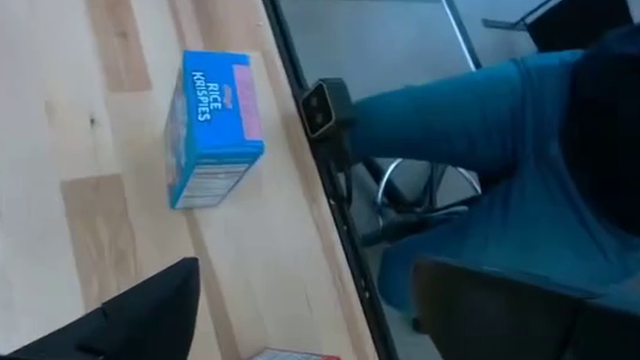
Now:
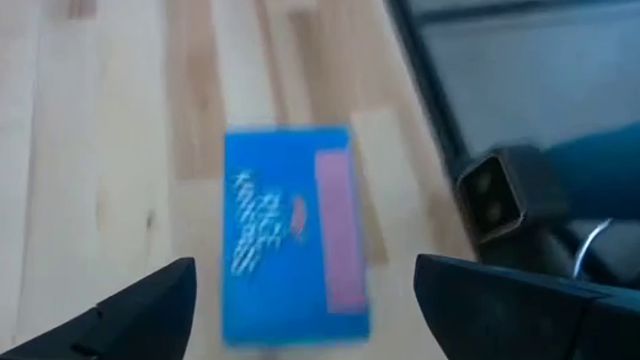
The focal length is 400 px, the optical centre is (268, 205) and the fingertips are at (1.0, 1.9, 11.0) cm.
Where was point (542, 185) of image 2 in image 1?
[345, 101]
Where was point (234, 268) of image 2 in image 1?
[200, 117]
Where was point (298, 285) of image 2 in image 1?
[231, 128]
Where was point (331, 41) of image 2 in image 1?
out of view
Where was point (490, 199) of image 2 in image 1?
[316, 112]
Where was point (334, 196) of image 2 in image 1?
[245, 89]
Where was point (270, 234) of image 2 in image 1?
[216, 102]
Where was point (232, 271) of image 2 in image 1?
[198, 119]
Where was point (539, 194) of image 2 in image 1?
[343, 106]
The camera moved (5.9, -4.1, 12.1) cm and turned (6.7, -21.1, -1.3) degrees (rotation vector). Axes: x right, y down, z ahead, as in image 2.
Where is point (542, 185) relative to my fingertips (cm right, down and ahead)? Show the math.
Match in image 1: (345, 101)
Lens distortion: small
Corrected for the turn = (345, 101) rotated by (-6.7, 21.1, 1.3) degrees = (516, 142)
Shift in y = 142 - 185 = -43 px
Pixels from centre = 142 - 205 = -63 px
Depth = (focal length * move down - pixels from centre * move ahead) / shift = (400 * (-4.1) - (-63) * 12.1) / (-43) = (-1640 - (-762.3)) / (-43) = -877.7 / (-43) = 20.4 cm
Right of the camera ≈ 14.2 cm
Down from the camera ≈ -1.1 cm
From the fingertips = (right, down, depth) - fingertips = (14.2, -1.1, 20.4) - (1.0, 1.9, 11.0) = (13.2, -3.0, 9.4) cm
Between the fingers? no
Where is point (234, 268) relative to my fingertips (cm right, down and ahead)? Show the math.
Match in image 1: (200, 117)
Lens distortion: small
Corrected for the turn = (200, 117) rotated by (-6.7, 21.1, 1.3) degrees = (351, 165)
Shift in x = 351 - 234 = 117 px
Pixels from centre = 351 - 268 = 83 px
Depth = (focal length * move right - pixels from centre * move ahead) / shift = (400 * 5.9 - 83 * 12.1) / 117 = (2360 - 1004.3) / 117 = 1355.7 / 117 = 11.6 cm
Right of the camera = (x - centre x) * depth / focal length = (234 - 268) * 11.6 / 400 = -1.0 cm
Down from the camera = (y - centre y) * depth / focal length = (268 - 205) * 11.6 / 400 = 1.8 cm
From the fingertips = (right, down, depth) - fingertips = (-1.0, 1.8, 11.6) - (1.0, 1.9, 11.0) = (-2.0, -0.1, 0.6) cm
Between the fingers? maybe
